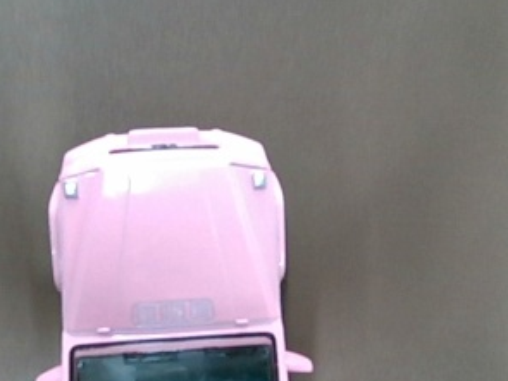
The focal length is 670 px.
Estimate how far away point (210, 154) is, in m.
0.14
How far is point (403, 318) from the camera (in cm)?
17.9
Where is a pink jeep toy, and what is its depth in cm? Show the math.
Pixel: (167, 214)
Edge pixels: (54, 276), (285, 260)
Size in pixels = sqrt((285 - 54)^2 + (276 - 260)^2) = 232 px
Real size ≈ 4.9 cm
Depth = focal length * real size / size in pixels = 670 * 4.9 / 232 = 14.2 cm
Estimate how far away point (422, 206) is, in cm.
17.4
